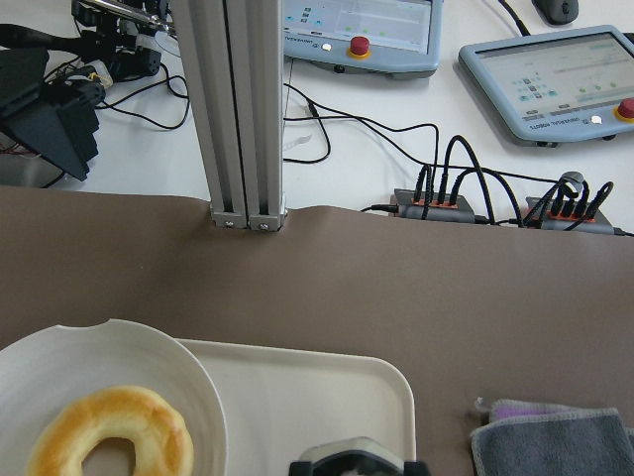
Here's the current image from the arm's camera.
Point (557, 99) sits 0.683 m from the camera.
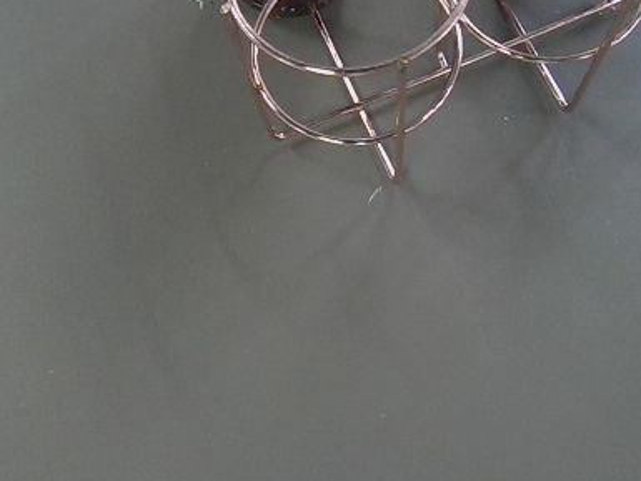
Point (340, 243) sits 0.361 m from the camera.
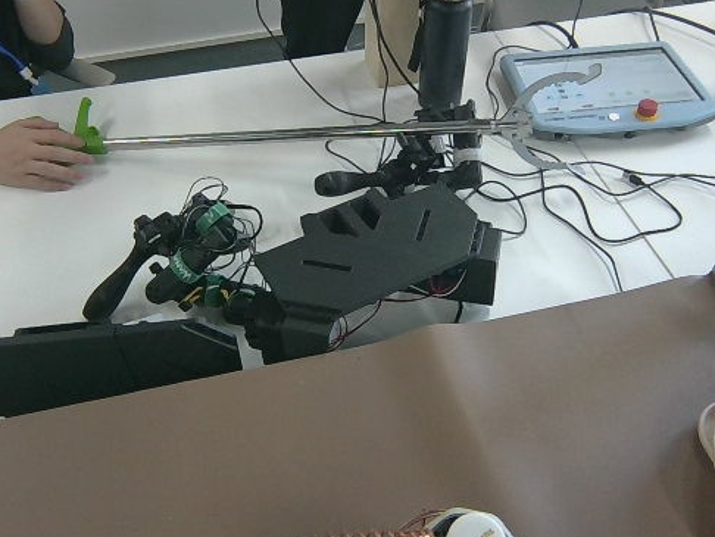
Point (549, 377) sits 0.649 m from the camera.
